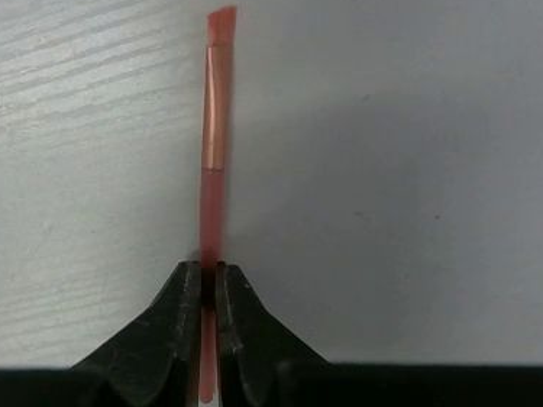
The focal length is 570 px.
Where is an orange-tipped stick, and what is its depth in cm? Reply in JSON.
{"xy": [220, 23], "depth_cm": 13.6}
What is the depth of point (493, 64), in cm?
13.7
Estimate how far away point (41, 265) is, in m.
0.15
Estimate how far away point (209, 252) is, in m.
0.15
